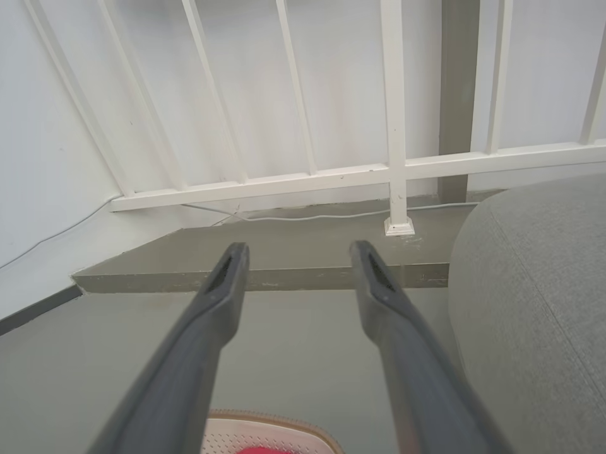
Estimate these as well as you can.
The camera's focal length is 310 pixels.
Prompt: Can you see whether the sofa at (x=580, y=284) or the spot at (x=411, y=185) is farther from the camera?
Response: the spot at (x=411, y=185)

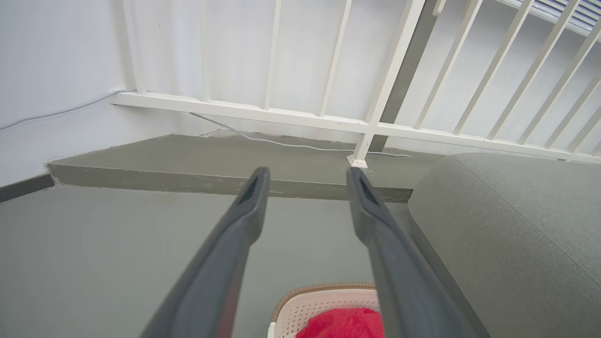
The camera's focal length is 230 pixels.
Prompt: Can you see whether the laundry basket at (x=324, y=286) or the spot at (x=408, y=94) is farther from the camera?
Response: the spot at (x=408, y=94)

